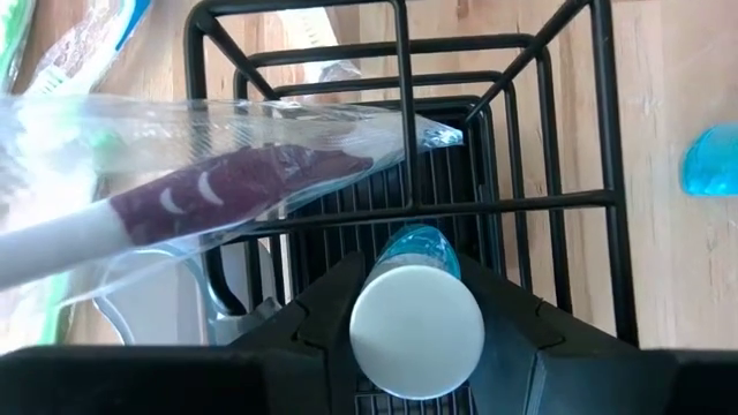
If the robot shifts sideways to the camera's right, does it go away from or toward the small blue bottle at (710, 159)?
=> Toward.
If you slide a sheet of paper up over the printed photo from its bottom edge, which of the small blue bottle at (710, 159) or the white cap at (416, 326) gets hidden first?
=> The white cap.
From the camera's view, which side of the white cap at (416, 326) should you push, left or right, to slide it away from the small blue bottle at (710, 159)?
=> Right.
